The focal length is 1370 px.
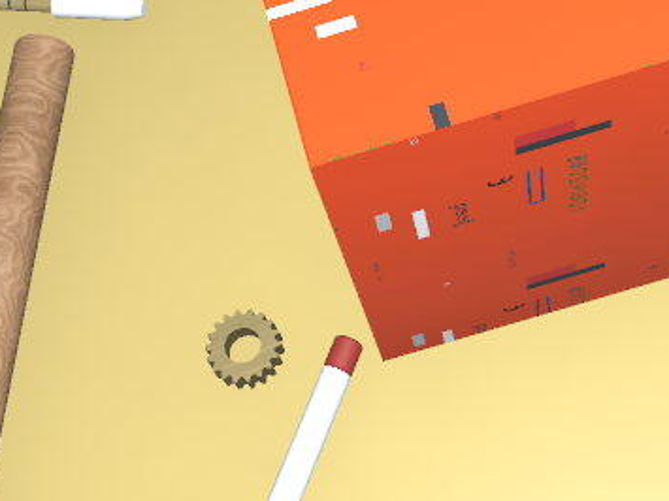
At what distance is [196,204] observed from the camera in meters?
0.543

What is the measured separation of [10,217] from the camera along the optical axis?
52.5 centimetres

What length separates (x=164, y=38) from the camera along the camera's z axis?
1.893ft

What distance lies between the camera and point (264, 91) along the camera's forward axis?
1.833 feet

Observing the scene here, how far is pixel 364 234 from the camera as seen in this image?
1.332 ft

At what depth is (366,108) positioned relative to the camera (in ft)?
1.200

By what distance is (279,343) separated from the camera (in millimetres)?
504

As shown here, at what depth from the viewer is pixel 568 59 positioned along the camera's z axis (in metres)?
0.362
